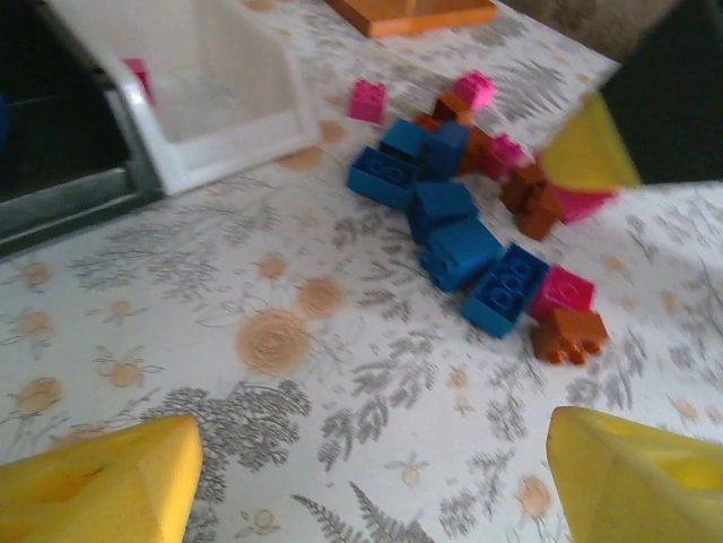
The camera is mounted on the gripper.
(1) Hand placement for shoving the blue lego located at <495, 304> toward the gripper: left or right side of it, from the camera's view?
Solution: Right.
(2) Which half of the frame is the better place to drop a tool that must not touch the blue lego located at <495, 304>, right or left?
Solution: Left.
